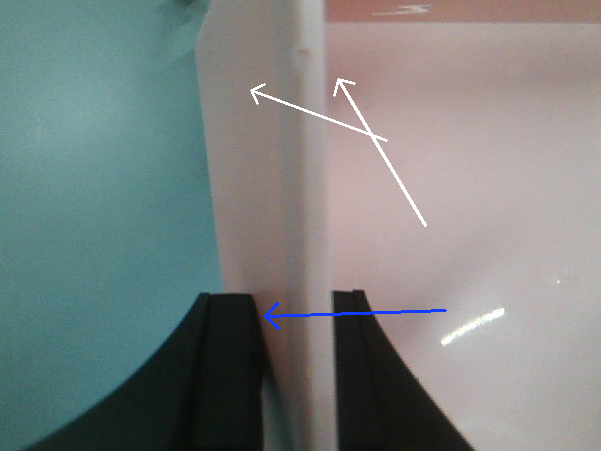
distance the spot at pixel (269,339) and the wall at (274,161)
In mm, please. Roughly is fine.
34 millimetres
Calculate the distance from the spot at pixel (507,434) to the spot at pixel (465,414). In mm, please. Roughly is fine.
22 millimetres
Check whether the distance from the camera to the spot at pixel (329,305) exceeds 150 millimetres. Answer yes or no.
no
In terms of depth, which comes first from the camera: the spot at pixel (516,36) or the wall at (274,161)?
the wall at (274,161)
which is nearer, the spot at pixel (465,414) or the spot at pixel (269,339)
the spot at pixel (269,339)
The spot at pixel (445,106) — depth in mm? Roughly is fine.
190 millimetres
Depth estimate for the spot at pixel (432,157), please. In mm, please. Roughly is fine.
189 millimetres
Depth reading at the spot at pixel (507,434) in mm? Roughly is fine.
209 millimetres
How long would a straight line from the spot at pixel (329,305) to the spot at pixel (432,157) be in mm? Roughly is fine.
127 millimetres
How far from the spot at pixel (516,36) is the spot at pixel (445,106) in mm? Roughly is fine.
47 millimetres
